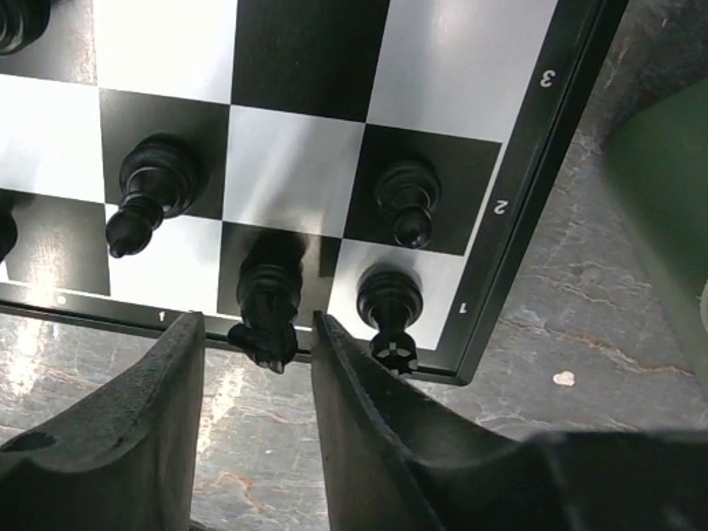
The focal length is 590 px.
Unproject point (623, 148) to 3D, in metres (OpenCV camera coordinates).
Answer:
(0.063, -0.028, 0.149)

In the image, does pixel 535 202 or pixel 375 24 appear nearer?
pixel 375 24

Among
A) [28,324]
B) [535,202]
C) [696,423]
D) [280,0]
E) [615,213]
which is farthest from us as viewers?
[696,423]

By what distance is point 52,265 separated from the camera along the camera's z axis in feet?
0.53

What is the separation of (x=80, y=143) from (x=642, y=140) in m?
0.13

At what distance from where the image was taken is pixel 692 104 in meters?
0.14

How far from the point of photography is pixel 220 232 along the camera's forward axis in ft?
0.51

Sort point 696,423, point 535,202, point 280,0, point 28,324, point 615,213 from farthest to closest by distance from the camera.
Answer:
1. point 696,423
2. point 28,324
3. point 615,213
4. point 535,202
5. point 280,0

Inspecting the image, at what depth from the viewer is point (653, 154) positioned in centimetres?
13.8

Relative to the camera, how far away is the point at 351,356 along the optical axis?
0.370 ft

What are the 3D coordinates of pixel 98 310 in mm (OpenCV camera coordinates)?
(-77, 14, 170)

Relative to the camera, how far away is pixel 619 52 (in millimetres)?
147

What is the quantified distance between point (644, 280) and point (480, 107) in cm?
8.2

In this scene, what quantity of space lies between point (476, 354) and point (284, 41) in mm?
104

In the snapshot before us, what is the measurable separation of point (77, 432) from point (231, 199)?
0.09m

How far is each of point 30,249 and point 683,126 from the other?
0.539 feet

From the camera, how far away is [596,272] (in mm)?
182

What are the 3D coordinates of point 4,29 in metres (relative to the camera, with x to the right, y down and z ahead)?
(-0.073, -0.050, 0.113)

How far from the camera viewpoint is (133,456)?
0.07m

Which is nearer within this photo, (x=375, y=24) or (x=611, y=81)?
(x=375, y=24)

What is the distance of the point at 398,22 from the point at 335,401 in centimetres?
7.9

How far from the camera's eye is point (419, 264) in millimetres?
161

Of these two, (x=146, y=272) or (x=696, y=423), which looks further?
(x=696, y=423)
